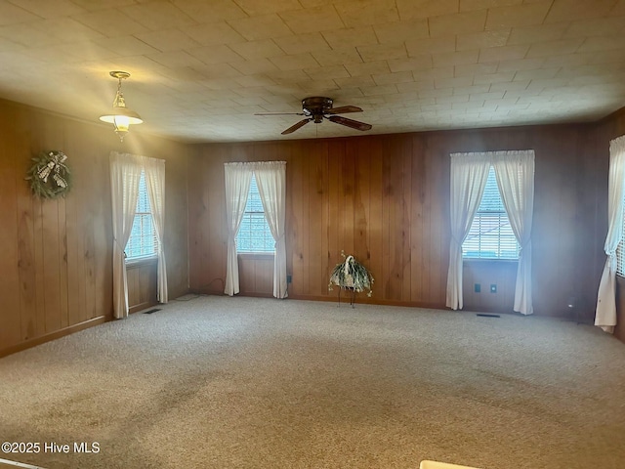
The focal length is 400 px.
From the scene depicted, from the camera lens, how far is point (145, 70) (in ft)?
10.5

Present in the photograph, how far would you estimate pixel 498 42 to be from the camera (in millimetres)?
2689

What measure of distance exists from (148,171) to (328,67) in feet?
12.5

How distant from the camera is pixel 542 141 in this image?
18.0ft

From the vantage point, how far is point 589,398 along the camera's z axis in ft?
10.3

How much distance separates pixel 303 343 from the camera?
4.48 meters

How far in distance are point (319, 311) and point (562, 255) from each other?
3.42 meters

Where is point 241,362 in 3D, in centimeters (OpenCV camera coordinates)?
(-68, 123, 391)

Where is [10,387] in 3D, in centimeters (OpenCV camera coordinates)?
(-248, 126, 333)

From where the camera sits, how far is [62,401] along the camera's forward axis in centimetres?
309

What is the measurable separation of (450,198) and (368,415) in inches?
150

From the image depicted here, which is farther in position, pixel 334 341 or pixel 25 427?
pixel 334 341

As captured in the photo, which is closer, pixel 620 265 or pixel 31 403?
pixel 31 403

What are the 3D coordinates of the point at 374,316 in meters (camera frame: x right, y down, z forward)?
(0.86, 1.13, 5.62)

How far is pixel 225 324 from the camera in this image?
5176mm

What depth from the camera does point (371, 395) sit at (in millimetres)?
3205

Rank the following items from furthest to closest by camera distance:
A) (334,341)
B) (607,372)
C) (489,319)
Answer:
(489,319) > (334,341) > (607,372)

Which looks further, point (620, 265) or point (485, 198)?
point (485, 198)

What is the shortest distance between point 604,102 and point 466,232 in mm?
2226

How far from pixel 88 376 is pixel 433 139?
16.8 feet

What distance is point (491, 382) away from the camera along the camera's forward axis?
343 cm

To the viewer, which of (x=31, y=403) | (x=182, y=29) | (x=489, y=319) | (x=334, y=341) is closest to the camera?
(x=182, y=29)

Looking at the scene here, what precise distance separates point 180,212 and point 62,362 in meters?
3.42
